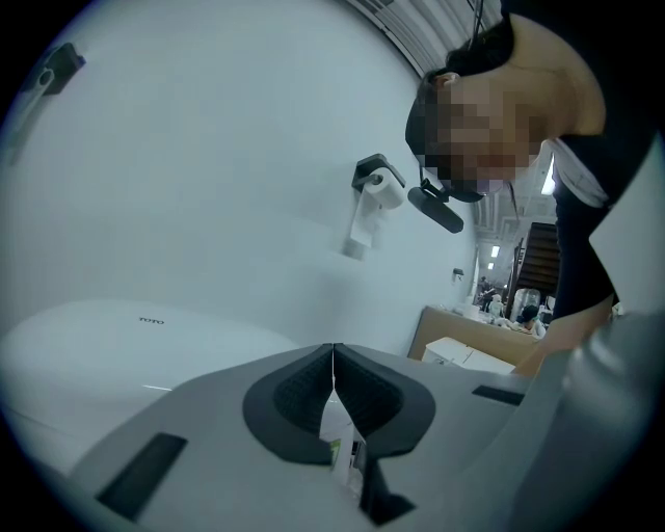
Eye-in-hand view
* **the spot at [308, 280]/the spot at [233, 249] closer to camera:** The spot at [233, 249].
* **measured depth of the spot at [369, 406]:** 6.5 cm.
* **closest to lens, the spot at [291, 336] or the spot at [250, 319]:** The spot at [250, 319].
